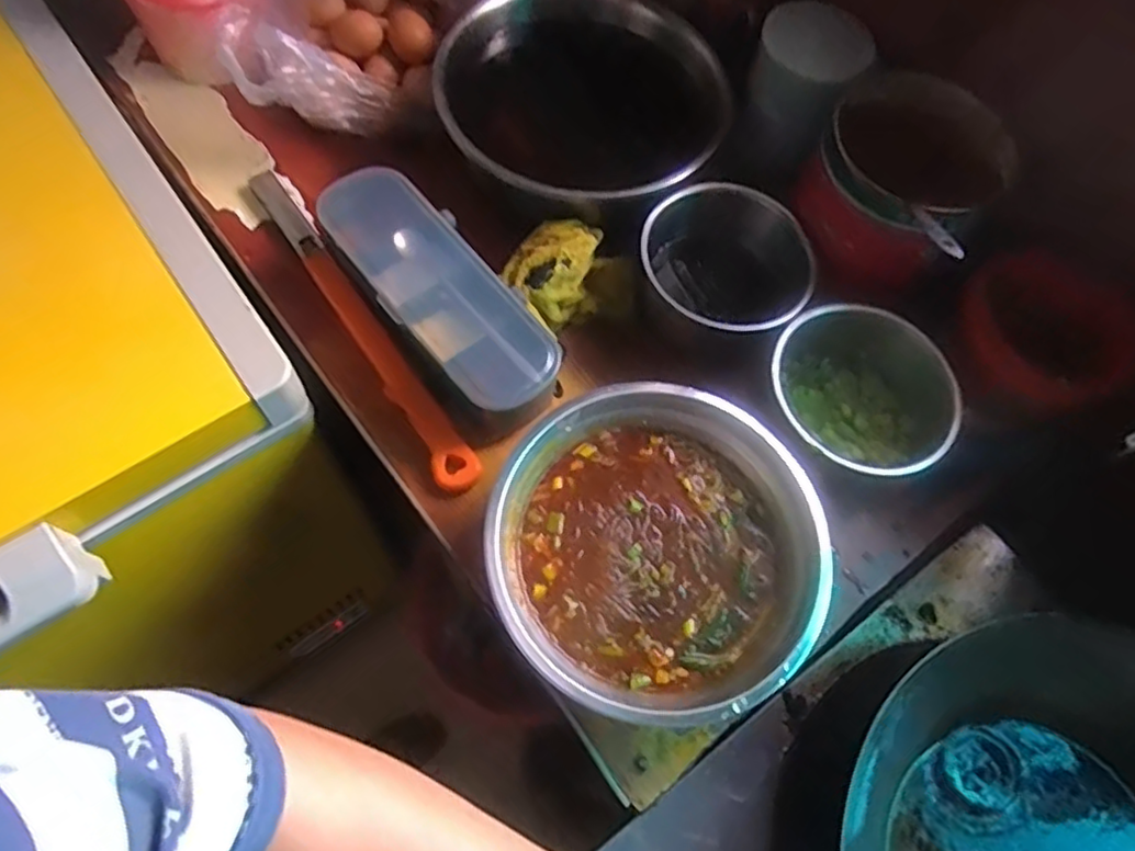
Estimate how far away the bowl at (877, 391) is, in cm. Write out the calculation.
Opposite edges: (772, 391), (960, 391)
Physical size ≈ 15.8 cm
Size in the image = 960 - 772 = 188 px
Focal length ≈ 710 px
Distance from the camera = focal length · physical size / size in the image = 710 · 15.8 / 188 = 59.7 cm
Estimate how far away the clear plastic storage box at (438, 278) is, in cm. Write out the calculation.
Opposite edges: (336, 180), (538, 404)
Physical size ≈ 26.2 cm
Size in the image = √((538 - 336)² + (404 - 180)²) = 302 px
Distance from the camera = focal length · physical size / size in the image = 710 · 26.2 / 302 = 61.6 cm
